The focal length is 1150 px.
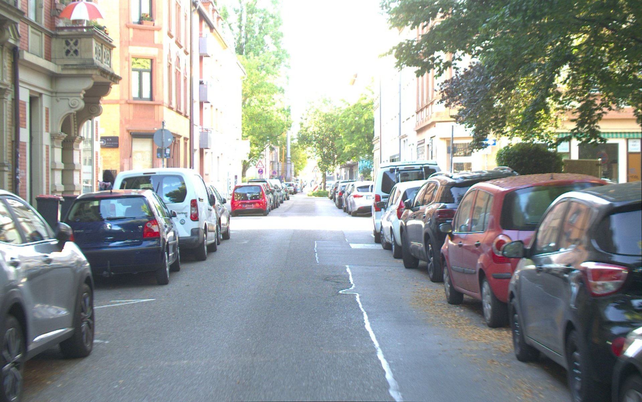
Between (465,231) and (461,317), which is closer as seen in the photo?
(461,317)

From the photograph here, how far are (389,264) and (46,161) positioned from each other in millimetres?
10655

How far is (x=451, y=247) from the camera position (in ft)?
48.1

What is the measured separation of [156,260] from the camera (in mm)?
16940

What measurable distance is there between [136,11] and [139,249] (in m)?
33.5

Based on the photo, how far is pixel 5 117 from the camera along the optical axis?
952 inches

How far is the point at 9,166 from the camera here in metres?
24.2

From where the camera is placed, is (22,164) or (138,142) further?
(138,142)

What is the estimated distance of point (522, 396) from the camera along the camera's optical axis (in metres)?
8.38

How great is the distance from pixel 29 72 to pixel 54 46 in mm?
2635

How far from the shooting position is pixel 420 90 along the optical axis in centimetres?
6450

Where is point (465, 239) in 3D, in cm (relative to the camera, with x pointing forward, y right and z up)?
(1399, 179, -51)

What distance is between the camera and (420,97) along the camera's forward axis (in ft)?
212

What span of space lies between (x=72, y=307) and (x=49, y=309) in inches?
35.2

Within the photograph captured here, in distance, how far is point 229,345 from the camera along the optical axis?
34.8ft

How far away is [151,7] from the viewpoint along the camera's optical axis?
163ft

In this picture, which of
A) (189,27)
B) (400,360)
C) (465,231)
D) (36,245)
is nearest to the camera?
(36,245)

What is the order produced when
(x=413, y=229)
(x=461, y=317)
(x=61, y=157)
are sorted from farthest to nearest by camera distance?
1. (x=61, y=157)
2. (x=413, y=229)
3. (x=461, y=317)

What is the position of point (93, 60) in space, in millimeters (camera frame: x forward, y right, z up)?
(28706, -5658, 3398)

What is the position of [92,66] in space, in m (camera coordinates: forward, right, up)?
(28.52, -5.65, 3.21)

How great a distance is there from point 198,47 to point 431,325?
162 feet

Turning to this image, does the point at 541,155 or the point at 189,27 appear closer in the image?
the point at 541,155

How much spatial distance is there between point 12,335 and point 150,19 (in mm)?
43553
